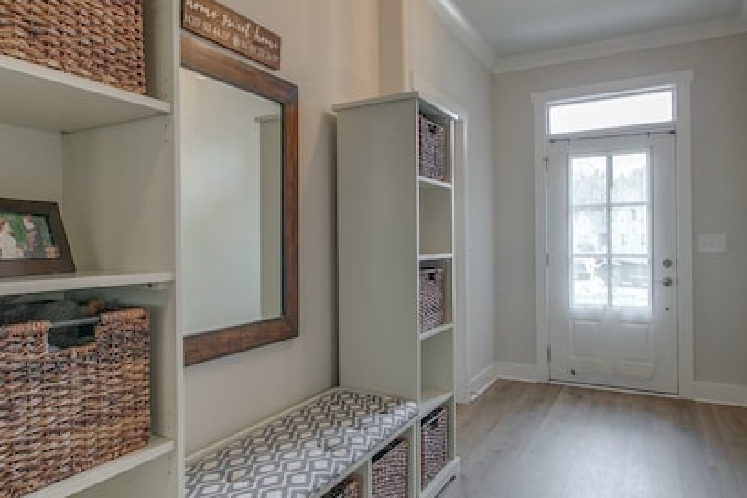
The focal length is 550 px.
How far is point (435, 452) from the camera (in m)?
2.527
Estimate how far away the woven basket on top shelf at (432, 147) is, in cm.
255.1
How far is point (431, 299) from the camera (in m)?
2.572
